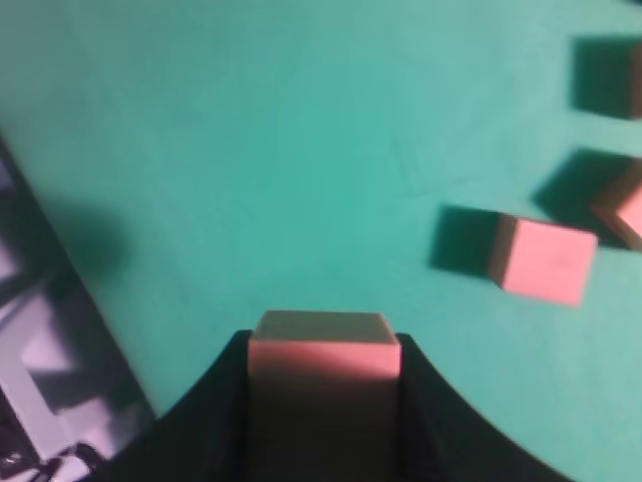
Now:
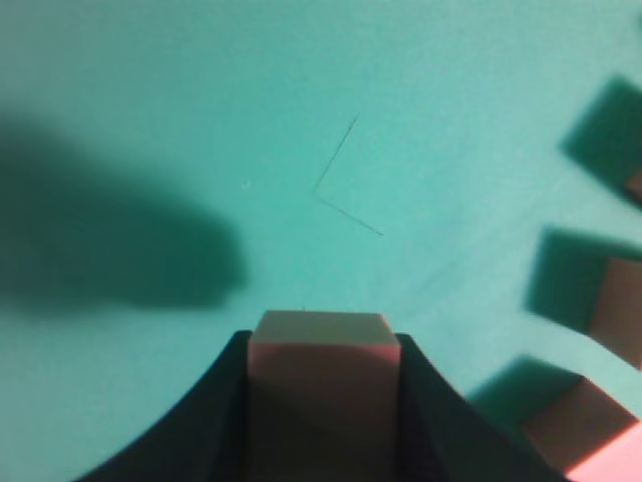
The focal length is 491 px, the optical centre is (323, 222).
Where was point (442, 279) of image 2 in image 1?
[497, 99]
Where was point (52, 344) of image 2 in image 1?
[224, 200]
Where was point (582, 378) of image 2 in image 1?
[629, 158]
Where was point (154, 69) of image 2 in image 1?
out of view
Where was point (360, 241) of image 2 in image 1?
[427, 83]
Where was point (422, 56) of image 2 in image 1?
out of view
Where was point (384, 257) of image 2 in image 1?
[448, 91]
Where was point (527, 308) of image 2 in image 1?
[570, 109]
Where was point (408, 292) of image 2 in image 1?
[472, 115]
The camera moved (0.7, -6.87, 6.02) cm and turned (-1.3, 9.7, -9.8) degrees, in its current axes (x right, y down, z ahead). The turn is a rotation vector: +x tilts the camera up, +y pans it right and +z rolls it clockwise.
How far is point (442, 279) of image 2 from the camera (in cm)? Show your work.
Same point in image 1: (497, 99)
Lens distortion: small
With the camera's turn undone = (497, 99) rotated by (1.3, -9.7, 9.8) degrees = (427, 116)
Disparity in y = 116 - 279 = -163 px
Pixels from centre = 116 - 222 = -106 px
Depth = (focal length × move down - pixels from centre × move ahead) / disparity = (491 × (-6.87) - (-106) × 6.02) / (-163) = (-3373.17 - (-638.12)) / (-163) = -2735.05 / (-163) = 16.8 cm
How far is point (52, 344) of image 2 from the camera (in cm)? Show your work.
Same point in image 1: (224, 200)
Lens distortion: small
With the camera's turn undone = (224, 200) rotated by (1.3, -9.7, 9.8) degrees = (140, 163)
Disparity in y = 163 - 344 = -181 px
Pixels from centre = 163 - 222 = -59 px
Depth = (focal length × move down - pixels from centre × move ahead) / disparity = (491 × (-6.87) - (-59) × 6.02) / (-181) = (-3373.17 - (-355.18)) / (-181) = -3017.99 / (-181) = 16.7 cm
